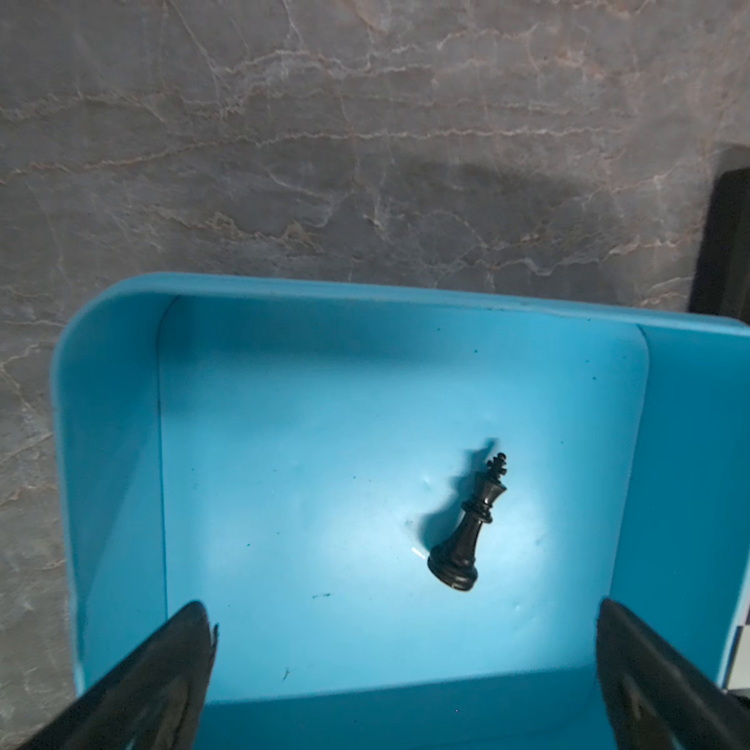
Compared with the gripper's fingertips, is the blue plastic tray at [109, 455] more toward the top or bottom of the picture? Top
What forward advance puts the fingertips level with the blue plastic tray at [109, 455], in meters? About 0.025 m
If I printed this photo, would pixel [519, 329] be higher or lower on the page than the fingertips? Higher
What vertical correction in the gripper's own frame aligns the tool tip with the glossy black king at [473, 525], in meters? Down by 0.028 m
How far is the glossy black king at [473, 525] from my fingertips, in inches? About 2.7 in
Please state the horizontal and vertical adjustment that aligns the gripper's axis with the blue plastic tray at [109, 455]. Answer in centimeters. Left by 7.3 cm; up by 2.6 cm
